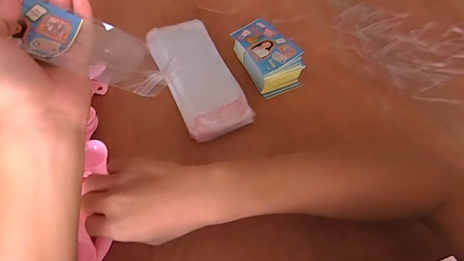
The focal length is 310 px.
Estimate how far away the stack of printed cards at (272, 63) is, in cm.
45.9
